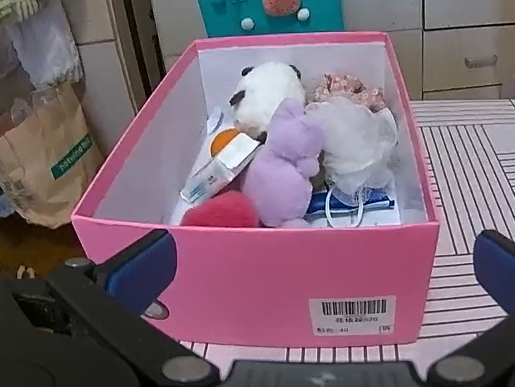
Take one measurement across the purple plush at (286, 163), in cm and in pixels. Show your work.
Physical size ≈ 5.4 cm
Endpoints: (254, 156), (318, 171)
Size in the image = √((318 − 254)² + (171 − 156)²) = 66 px
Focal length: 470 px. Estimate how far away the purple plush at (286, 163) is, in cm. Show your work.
Distance from the camera = focal length × physical size / size in the image = 470 × 5.4 / 66 = 38.5 cm
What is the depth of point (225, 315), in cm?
26.4
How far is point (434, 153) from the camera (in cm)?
47.1
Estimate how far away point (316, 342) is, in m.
0.275
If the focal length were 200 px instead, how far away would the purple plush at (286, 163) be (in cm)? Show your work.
Distance from the camera = focal length × physical size / size in the image = 200 × 5.4 / 66 = 16.4 cm
